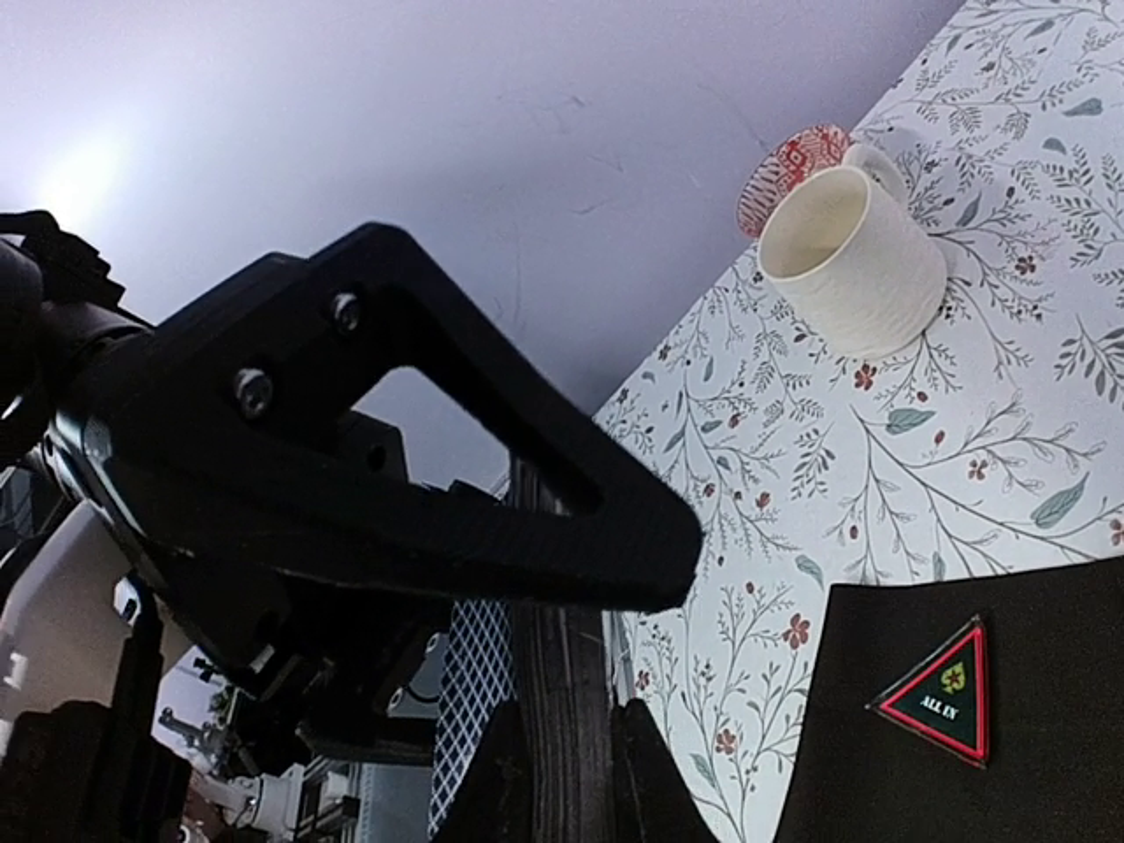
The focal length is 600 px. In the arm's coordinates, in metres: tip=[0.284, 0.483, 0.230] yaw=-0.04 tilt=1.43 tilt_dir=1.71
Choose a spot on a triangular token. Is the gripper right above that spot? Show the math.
Triangular token: pixel (938, 701)
Spot straight below the gripper: (573, 724)
Offset right in the picture ≈ -0.005 m (as if seen from straight overhead; perspective puts the point's pixel right of the landing spot)
Offset up in the picture ≈ 0.045 m
Picture right, in the arm's axes = (cos(yaw), sin(yaw)) = (cos(-0.04), sin(-0.04)) = (0.999, -0.040)
Picture up, in the arm's axes = (-sin(yaw), cos(yaw)) = (0.040, 0.999)
Move = offset right × picture right + offset up × picture up = -0.005 × (0.999, -0.040) + 0.045 × (0.040, 0.999) = (-0.003, 0.045) m
New position = tip + move = (0.284, 0.483) + (-0.003, 0.045) = (0.281, 0.528) m
Length of the move = √((-0.003)² + 0.045²) = 0.045 m
Lined up (within 0.02 m)? 0.045 ≥ 0.02, so no
